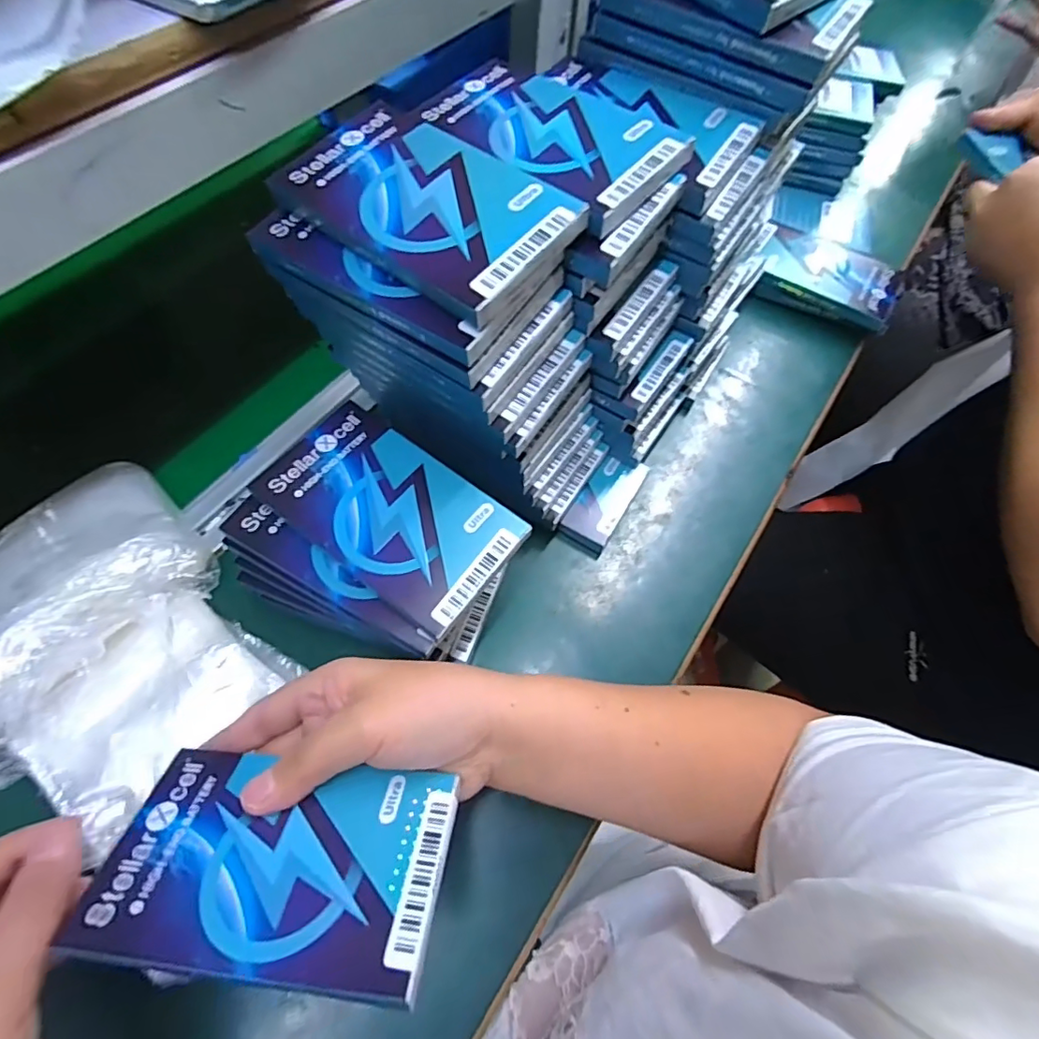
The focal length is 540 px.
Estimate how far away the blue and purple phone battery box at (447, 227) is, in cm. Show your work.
Edge pixels: (324, 137), (546, 275)
Physical size: about 12.3 cm
Apparent size = sqrt((546 - 324)^2 + (275 - 137)^2) = 261 px
Distance = focal length * physical size / apparent size = 540 * 12.3 / 261 = 25.4 cm
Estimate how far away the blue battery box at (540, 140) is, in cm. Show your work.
Edge pixels: (468, 74), (651, 196)
Physical size: about 11.3 cm
Apparent size = sqrt((651 - 468)^2 + (196 - 74)^2) = 220 px
Distance = focal length * physical size / apparent size = 540 * 11.3 / 220 = 27.7 cm
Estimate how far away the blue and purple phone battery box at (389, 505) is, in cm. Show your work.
Edge pixels: (300, 439), (484, 587)
Physical size: about 12.7 cm
Apparent size = sqrt((484 - 300)^2 + (587 - 439)^2) = 236 px
Distance = focal length * physical size / apparent size = 540 * 12.7 / 236 = 29.1 cm
